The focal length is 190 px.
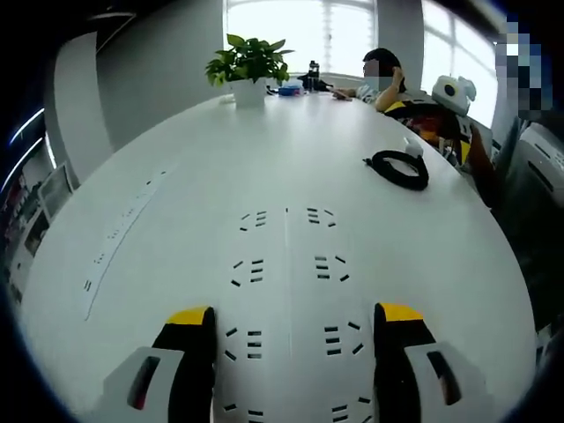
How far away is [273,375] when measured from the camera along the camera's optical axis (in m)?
0.06

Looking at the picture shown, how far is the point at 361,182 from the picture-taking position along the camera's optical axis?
0.750 feet

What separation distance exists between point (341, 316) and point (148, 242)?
19.8 centimetres

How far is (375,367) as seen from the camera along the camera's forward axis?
5.9 centimetres

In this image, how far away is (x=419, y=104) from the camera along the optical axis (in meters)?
0.25

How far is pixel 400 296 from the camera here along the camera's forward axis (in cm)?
12.0

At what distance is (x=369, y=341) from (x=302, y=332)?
1.36 inches

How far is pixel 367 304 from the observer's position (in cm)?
11.8

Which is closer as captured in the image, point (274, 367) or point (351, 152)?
point (274, 367)

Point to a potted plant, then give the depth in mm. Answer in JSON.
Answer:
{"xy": [248, 69], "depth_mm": 513}

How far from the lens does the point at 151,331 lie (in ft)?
0.32

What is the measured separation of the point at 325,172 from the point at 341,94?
828 mm

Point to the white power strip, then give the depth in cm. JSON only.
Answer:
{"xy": [286, 291], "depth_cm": 9.5}

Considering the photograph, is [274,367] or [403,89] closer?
[274,367]

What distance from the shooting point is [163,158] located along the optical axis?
321mm

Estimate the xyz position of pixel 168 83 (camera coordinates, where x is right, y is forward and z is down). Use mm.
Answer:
(-1409, 1369, -1600)

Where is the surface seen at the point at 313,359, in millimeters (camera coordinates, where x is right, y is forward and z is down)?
(10, 66, 62)

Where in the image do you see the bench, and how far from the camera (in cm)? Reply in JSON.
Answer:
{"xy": [159, 256], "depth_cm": 14.9}

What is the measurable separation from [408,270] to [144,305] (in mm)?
233

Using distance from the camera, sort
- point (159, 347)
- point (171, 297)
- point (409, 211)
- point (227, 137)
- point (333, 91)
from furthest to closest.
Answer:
point (333, 91), point (227, 137), point (409, 211), point (171, 297), point (159, 347)
